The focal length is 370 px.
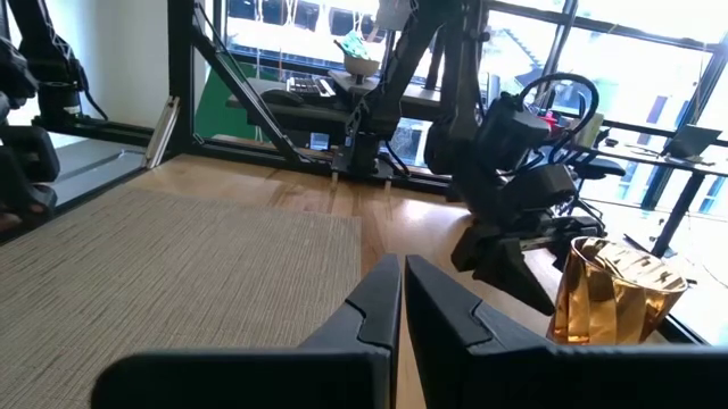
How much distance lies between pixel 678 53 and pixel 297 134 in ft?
12.853

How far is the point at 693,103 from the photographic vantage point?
132.94 inches

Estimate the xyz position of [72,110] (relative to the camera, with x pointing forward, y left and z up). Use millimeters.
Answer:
(749, 611, 194)

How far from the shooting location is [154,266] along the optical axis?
387 millimetres

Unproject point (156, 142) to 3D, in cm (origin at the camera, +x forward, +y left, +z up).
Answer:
(67.4, 39.2, 11.5)

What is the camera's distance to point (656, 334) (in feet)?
1.394

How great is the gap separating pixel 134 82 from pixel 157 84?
7.46 inches

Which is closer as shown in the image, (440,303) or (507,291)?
(440,303)

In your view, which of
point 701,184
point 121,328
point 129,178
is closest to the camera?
point 121,328

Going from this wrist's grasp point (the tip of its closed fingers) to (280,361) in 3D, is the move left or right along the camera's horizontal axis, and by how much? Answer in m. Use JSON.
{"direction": "left", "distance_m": 0.019}

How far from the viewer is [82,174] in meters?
0.571

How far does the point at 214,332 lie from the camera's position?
314 millimetres

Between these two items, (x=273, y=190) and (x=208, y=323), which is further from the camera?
(x=273, y=190)

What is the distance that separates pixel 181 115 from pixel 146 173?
15.3 centimetres

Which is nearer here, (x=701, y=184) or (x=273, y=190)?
(x=273, y=190)

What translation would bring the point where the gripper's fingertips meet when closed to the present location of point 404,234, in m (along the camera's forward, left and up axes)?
(0.458, -0.043, -0.027)

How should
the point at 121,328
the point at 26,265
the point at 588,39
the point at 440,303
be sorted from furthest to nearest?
the point at 588,39
the point at 26,265
the point at 121,328
the point at 440,303

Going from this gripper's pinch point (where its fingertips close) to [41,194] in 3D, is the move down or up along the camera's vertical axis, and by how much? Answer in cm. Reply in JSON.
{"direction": "up", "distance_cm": 3.1}

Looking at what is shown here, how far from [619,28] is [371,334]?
4.245 m

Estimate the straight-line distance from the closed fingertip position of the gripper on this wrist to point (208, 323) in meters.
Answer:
0.276

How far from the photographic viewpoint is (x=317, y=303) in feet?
1.226

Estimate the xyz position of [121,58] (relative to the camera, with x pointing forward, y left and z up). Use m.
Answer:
(3.076, 2.094, 1.237)

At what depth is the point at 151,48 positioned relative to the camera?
306.9 centimetres

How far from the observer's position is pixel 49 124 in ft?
2.410

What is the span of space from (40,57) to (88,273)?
0.566 metres

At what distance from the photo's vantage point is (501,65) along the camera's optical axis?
3504mm

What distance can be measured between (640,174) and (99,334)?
4.354 metres
